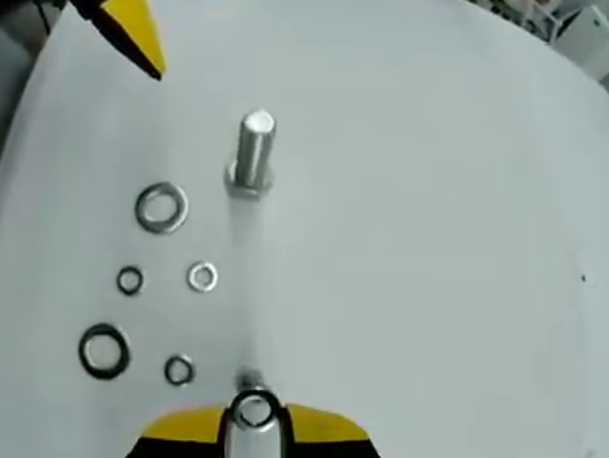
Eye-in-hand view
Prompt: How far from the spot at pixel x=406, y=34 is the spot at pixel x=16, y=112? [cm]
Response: 41.7 cm or so.

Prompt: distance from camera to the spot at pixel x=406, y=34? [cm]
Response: Around 35.3 cm.

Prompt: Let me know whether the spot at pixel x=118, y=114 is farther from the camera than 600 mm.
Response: No.

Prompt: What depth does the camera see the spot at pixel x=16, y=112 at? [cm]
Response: That's 20.8 cm.

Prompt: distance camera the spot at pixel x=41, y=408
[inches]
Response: About 5.7 in from the camera.

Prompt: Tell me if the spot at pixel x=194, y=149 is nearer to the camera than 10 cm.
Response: No.

